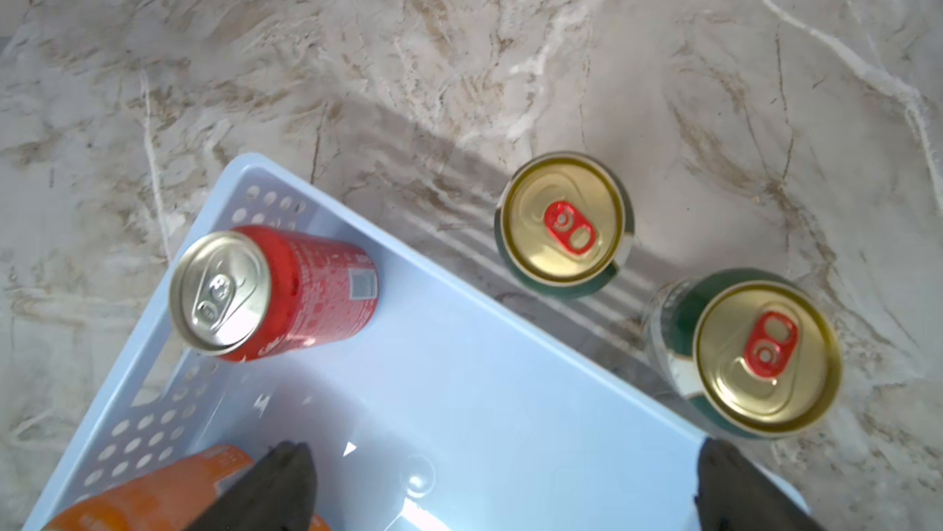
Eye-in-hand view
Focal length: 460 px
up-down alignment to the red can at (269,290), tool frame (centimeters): down: 4.3
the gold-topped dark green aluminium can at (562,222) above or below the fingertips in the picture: above
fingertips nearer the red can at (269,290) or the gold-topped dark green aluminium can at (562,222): gold-topped dark green aluminium can
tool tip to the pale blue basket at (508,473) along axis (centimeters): 12.6
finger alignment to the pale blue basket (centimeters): right: 0.0; down: 18.4
